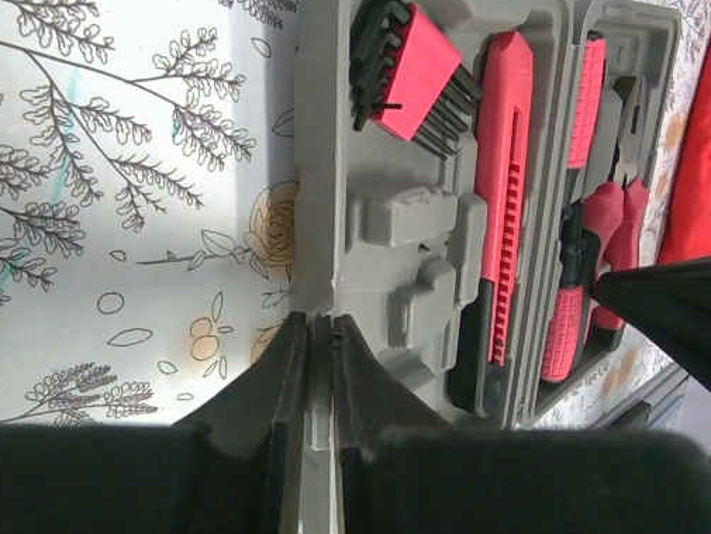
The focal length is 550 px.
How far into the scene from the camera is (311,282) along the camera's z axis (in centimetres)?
15.7

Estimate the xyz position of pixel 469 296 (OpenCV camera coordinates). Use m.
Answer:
(0.044, 0.011, 0.216)

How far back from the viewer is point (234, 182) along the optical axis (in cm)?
14.4

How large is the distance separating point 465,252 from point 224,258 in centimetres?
9.5

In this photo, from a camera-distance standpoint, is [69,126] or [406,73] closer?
[69,126]

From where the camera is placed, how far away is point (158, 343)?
14.1 cm

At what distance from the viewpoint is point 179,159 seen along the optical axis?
0.430ft

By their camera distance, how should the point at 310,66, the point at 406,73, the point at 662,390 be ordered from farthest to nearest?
1. the point at 662,390
2. the point at 406,73
3. the point at 310,66

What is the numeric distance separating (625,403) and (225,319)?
1.586ft

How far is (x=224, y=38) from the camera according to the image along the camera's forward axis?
0.13 meters

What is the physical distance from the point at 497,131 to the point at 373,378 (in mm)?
130

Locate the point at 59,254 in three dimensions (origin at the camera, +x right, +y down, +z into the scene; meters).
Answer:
(-0.065, -0.003, 0.116)

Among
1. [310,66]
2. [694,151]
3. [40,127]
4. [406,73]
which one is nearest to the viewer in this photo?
[40,127]

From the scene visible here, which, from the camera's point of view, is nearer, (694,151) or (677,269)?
(677,269)

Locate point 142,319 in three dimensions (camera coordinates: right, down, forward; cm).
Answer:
(-5.3, 1.3, 13.5)

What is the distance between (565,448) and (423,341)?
165 millimetres

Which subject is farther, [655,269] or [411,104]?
[655,269]

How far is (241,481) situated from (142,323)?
101 mm

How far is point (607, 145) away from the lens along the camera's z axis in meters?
0.28

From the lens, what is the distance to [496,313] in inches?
9.14

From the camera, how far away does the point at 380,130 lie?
0.17 m

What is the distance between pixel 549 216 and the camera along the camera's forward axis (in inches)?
9.29

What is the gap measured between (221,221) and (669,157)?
1.278ft
